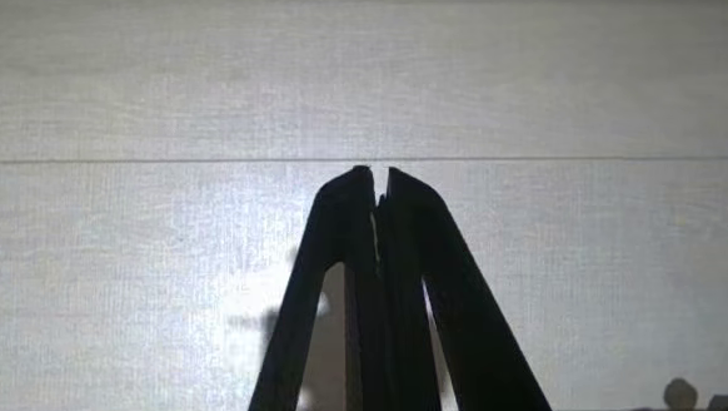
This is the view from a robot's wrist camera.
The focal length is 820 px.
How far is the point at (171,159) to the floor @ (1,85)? Approximately 15.0 centimetres.
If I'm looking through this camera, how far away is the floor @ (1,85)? Approximately 63.4 centimetres.
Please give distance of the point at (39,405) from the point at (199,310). Approximately 14.4 centimetres.
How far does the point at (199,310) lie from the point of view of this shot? Approximately 62.5 centimetres.
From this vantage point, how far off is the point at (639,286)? Approximately 65.5 centimetres.
